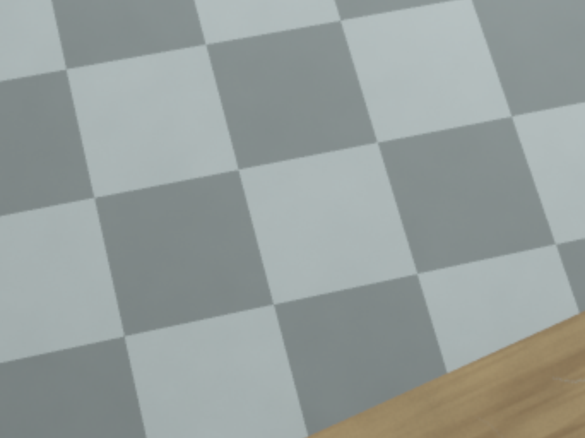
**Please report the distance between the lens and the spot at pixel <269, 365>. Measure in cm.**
I'd say 30.6 cm.

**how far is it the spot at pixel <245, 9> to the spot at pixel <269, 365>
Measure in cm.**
They're about 11.0 cm apart.

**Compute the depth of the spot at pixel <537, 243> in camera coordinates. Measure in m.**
0.327 m, roughly.

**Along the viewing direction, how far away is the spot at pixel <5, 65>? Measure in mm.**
I'd say 334 mm.

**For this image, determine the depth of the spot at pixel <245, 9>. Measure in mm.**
Depth: 348 mm.

